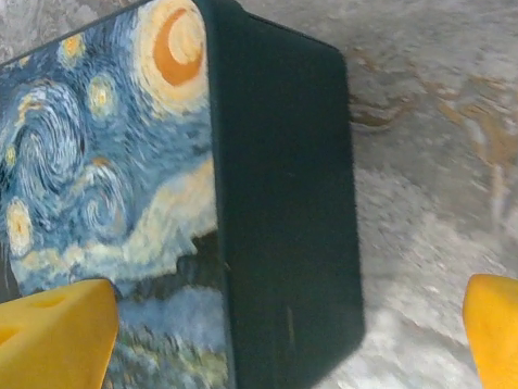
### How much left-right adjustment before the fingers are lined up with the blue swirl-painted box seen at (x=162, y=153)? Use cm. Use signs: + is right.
-3.4

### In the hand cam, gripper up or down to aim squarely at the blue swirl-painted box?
up

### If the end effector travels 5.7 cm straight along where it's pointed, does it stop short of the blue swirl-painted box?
no

